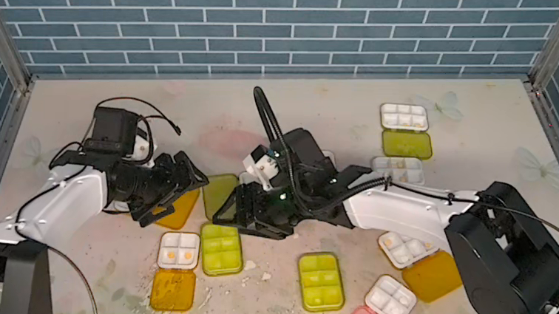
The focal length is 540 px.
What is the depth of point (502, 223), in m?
0.588
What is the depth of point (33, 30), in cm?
116.7
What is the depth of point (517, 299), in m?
0.528
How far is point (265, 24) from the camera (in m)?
1.160
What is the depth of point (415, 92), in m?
1.219
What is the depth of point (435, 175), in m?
1.073
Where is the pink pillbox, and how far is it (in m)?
(390, 301), 0.898 m
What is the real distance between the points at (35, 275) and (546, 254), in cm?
49.3
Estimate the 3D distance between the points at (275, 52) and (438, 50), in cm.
36.7
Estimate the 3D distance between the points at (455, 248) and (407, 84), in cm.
76.4
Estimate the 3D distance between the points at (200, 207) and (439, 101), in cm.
57.6
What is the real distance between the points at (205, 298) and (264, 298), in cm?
9.8
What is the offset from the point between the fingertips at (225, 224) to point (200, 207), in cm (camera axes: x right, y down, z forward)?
-5.3, -1.3, 10.1
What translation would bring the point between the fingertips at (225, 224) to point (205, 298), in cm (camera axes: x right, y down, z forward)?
-3.3, 12.2, -0.6
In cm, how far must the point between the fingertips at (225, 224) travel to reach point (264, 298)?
14.0
